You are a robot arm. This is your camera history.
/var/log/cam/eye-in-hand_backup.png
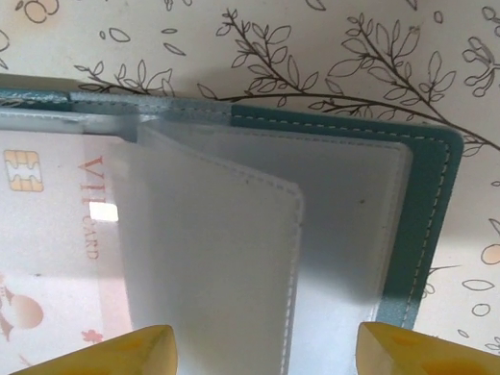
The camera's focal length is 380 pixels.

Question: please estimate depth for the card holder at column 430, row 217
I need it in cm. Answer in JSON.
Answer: {"result_cm": 10.7}

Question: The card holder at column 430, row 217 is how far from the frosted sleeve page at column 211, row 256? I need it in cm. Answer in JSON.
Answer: {"result_cm": 6.4}

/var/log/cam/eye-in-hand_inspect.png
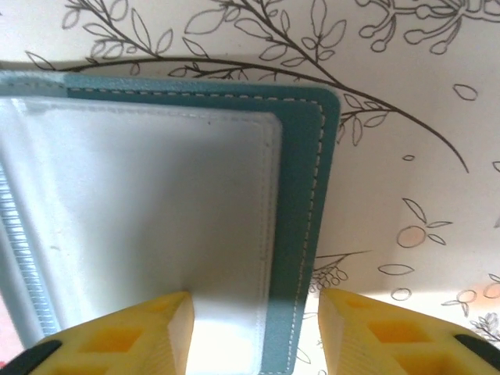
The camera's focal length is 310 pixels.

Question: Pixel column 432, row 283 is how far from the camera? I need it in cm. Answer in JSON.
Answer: {"result_cm": 9.8}

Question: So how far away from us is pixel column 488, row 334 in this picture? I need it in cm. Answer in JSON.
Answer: {"result_cm": 11.0}

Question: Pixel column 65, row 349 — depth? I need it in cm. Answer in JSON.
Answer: {"result_cm": 6.0}

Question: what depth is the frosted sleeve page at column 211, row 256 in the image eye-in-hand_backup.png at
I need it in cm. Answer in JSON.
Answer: {"result_cm": 9.4}

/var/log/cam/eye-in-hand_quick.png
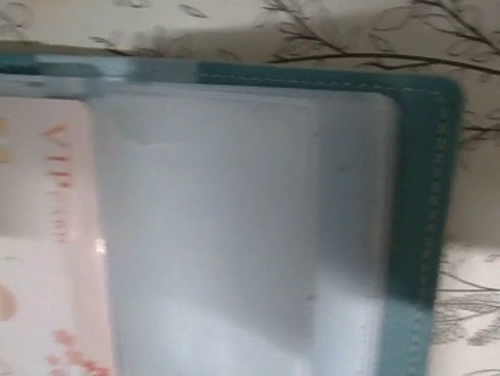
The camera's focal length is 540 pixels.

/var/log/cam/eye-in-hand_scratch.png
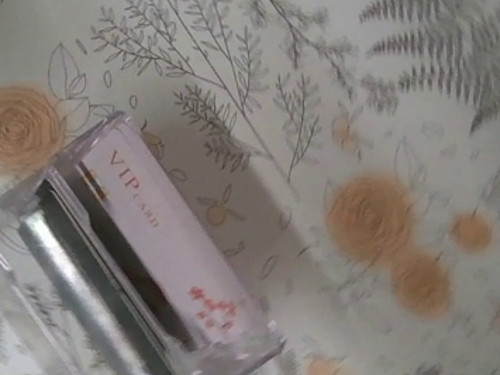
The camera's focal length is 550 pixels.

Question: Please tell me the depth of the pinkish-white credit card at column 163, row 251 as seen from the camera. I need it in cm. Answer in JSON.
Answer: {"result_cm": 19.8}

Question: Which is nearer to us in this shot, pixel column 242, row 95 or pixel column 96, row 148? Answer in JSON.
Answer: {"result": "pixel column 96, row 148"}

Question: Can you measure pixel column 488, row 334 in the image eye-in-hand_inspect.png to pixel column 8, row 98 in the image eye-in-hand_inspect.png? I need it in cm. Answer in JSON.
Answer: {"result_cm": 16.4}

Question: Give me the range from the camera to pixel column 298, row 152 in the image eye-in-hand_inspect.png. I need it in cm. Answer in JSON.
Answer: {"result_cm": 7.4}

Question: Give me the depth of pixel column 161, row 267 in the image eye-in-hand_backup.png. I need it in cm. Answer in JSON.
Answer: {"result_cm": 10.5}

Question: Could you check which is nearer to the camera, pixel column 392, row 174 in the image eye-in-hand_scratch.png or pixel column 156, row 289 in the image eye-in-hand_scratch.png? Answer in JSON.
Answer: {"result": "pixel column 156, row 289 in the image eye-in-hand_scratch.png"}

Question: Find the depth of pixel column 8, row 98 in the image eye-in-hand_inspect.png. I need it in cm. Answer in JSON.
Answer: {"result_cm": 6.8}

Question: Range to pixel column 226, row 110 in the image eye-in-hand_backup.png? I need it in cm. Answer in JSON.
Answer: {"result_cm": 10.1}

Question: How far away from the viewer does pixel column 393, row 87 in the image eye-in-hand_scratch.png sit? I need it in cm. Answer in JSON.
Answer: {"result_cm": 29.3}

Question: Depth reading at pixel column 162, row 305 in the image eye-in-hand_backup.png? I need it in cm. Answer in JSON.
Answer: {"result_cm": 10.8}

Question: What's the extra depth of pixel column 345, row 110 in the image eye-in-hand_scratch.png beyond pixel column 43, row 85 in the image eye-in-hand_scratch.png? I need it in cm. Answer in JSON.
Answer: {"result_cm": 4.0}

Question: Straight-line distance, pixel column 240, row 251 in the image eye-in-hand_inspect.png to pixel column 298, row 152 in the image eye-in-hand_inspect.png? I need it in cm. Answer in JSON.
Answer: {"result_cm": 3.2}

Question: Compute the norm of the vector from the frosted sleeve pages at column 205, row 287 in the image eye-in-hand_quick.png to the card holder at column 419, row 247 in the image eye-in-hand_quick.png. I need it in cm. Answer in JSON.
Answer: {"result_cm": 5.3}

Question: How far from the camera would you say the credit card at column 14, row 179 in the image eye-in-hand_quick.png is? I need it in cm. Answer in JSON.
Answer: {"result_cm": 13.8}

